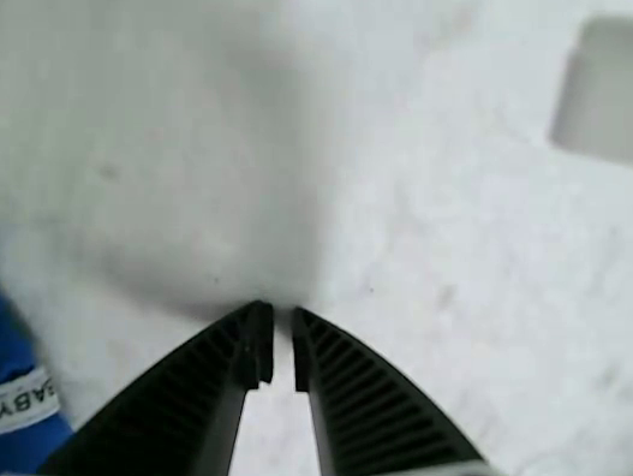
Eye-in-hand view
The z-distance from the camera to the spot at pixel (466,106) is 13.5 cm.
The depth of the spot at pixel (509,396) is 18.2 cm.
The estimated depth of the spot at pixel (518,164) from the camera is 14.3 cm.
